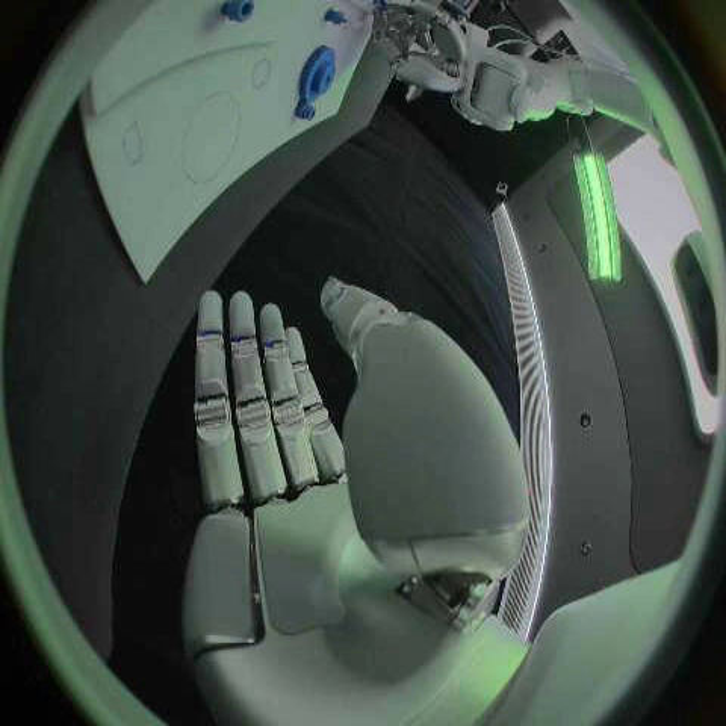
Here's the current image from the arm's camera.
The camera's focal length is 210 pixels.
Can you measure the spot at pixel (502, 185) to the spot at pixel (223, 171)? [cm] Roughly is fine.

335 centimetres

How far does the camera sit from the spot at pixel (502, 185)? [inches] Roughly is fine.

78 inches

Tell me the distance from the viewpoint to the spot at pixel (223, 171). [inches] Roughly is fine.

5 inches

